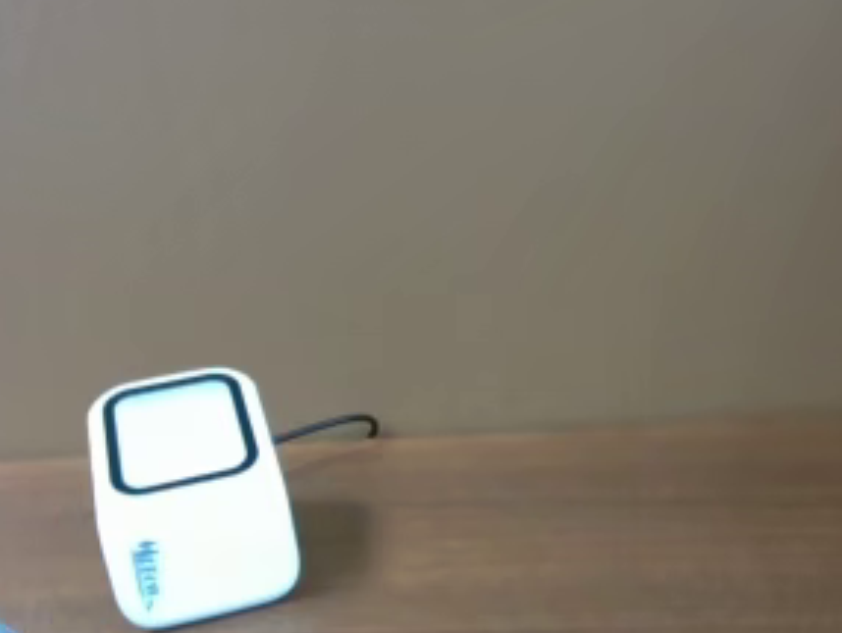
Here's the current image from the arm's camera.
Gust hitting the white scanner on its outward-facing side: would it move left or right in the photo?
right
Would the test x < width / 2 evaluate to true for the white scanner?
yes
